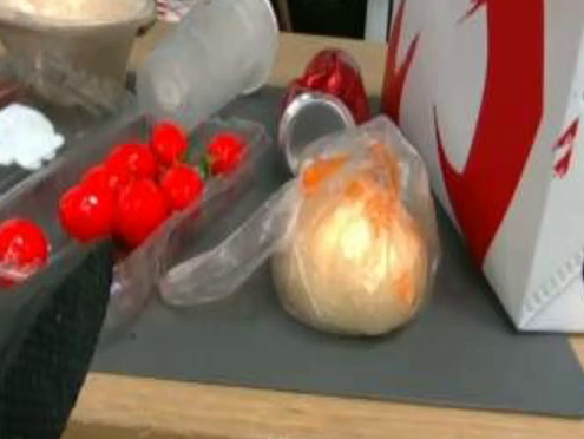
pixel [234, 368] observed depth: 26 centimeters
measured depth of pixel [240, 102]: 56 centimeters
pixel [418, 15] depth: 41 centimeters
direct distance pixel [28, 51]–pixel [392, 425]: 38 centimeters
pixel [128, 346] camera depth: 27 centimeters
pixel [392, 425] depth value: 24 centimeters
range to pixel [299, 128]: 40 centimeters
